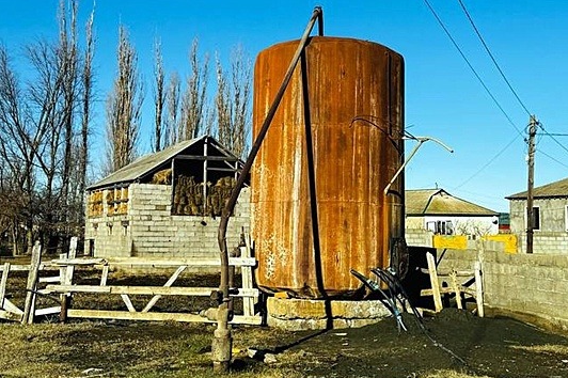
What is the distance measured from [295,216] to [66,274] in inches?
169

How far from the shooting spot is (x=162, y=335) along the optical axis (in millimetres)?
10726

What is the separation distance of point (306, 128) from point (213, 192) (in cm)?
1753

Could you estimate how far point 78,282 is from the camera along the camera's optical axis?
21.4 metres

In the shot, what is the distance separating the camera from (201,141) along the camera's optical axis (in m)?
28.5

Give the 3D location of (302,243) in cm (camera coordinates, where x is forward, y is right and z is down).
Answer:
(1135, 32, 93)

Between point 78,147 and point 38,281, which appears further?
point 78,147

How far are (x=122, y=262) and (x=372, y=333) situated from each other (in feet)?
15.7

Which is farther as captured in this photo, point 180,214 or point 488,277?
point 180,214

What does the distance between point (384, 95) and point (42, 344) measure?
696 cm

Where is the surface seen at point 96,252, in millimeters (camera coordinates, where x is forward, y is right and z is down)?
(31326, -8771, 2973)

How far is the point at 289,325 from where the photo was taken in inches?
446

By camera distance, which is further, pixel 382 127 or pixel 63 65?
pixel 63 65

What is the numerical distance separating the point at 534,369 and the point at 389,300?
10.9 ft

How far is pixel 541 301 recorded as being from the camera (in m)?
11.3

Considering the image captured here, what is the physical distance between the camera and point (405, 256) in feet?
39.2

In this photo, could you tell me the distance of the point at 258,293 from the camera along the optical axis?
1171cm

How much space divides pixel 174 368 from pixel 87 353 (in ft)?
5.68

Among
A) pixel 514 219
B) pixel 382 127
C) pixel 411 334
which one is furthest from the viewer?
pixel 514 219

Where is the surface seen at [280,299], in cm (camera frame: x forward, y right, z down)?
(1155, -6, 191)

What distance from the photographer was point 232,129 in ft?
159

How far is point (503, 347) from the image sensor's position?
31.3ft

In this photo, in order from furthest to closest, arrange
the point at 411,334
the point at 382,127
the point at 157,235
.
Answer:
the point at 157,235, the point at 382,127, the point at 411,334
